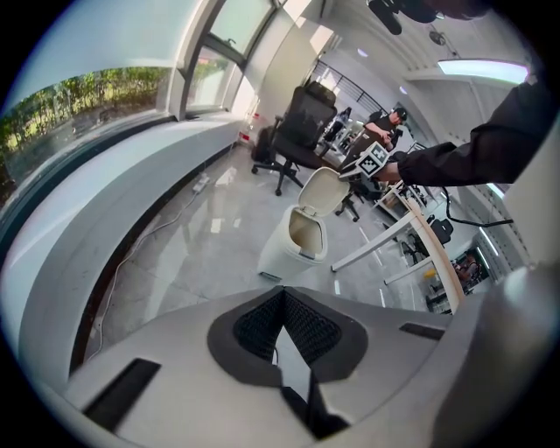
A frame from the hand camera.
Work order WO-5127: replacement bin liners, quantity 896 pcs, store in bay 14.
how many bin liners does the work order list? The work order lists 896 pcs of replacement bin liners.
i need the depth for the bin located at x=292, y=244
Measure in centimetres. 47.0 cm
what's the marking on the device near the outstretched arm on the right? It has a black and white square pattern, like a fiducial marker.
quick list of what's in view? A lidded bin, an office chair, a table, windows, a few people, a ceiling light and the gripper's jaws.
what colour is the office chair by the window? black
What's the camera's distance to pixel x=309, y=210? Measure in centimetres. 64.5 cm
